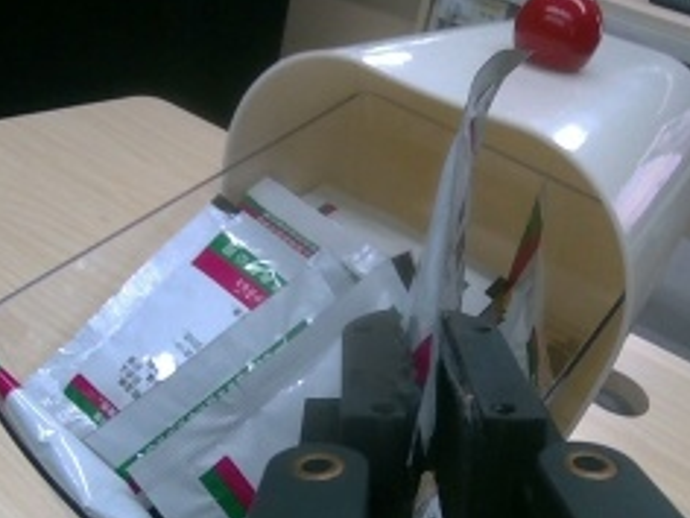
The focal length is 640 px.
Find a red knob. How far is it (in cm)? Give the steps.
Location: (556, 27)
Opposite edges: (516, 27), (600, 27)
Size in the image = 600 - 516 = 84 px
Real size: about 2.4 cm
Distance = focal length * real size / size in the image = 640 * 2.4 / 84 = 18.3 cm
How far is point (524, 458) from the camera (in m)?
0.076
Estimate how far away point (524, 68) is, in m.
0.185
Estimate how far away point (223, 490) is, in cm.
12.6
